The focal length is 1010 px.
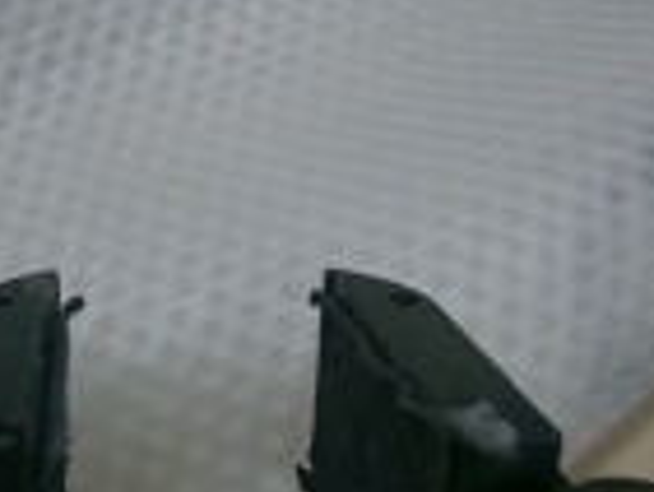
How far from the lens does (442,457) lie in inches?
2.89

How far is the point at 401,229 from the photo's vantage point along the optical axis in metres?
0.14

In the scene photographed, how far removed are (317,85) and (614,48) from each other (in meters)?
0.05

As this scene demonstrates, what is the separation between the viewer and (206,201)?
0.14 m

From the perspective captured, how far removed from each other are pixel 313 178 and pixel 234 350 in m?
0.04

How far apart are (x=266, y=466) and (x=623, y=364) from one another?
0.204 ft

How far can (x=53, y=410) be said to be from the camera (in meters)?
0.08

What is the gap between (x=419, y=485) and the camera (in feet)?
0.25

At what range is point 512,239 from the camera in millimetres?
150

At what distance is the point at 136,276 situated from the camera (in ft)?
0.41

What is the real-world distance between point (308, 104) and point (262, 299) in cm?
4.5

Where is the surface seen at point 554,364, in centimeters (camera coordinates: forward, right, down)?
(13.6, 2.8, 1.5)

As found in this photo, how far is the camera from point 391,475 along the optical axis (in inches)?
3.16

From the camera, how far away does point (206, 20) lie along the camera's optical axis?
0.16m

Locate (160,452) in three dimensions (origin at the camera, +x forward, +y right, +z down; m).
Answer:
(0.108, -0.018, 0.023)

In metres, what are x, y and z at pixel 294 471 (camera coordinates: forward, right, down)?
(0.110, -0.004, 0.024)

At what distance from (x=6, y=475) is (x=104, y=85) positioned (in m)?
0.10
